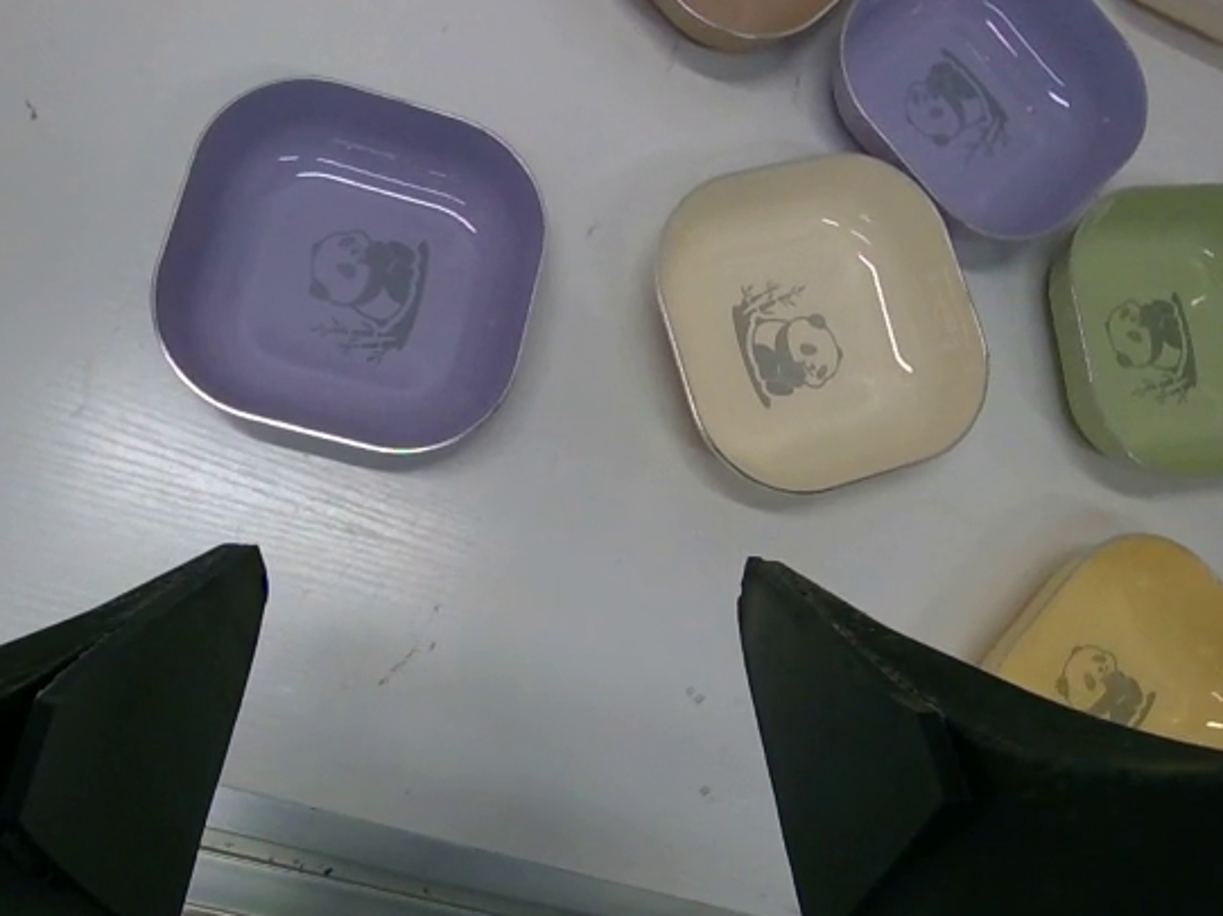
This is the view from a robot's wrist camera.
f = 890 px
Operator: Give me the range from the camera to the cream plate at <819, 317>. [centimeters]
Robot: 41.5cm
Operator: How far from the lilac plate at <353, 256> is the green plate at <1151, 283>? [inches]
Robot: 15.8in
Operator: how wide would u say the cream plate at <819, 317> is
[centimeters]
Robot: 13.5cm
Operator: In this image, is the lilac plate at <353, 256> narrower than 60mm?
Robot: no
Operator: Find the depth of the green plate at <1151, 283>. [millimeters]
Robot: 452mm
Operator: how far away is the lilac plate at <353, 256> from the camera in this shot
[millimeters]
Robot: 377mm
